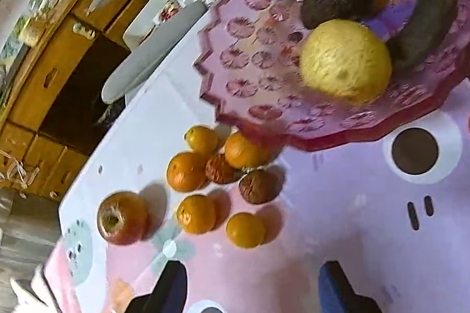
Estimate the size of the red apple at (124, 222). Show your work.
True size ≈ 6.2 cm
Edges: (124, 191), (124, 245)
Size in the image = 245 − 191 = 54 px
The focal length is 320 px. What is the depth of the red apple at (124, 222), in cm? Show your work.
Distance from the camera = focal length × true size ÷ size in the image = 320 × 6.2 ÷ 54 = 36.7 cm
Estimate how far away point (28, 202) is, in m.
1.296
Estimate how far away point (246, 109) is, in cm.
26.8
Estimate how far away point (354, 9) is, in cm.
25.9
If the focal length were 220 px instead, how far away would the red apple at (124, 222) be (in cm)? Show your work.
Distance from the camera = focal length × true size ÷ size in the image = 220 × 6.2 ÷ 54 = 25.3 cm
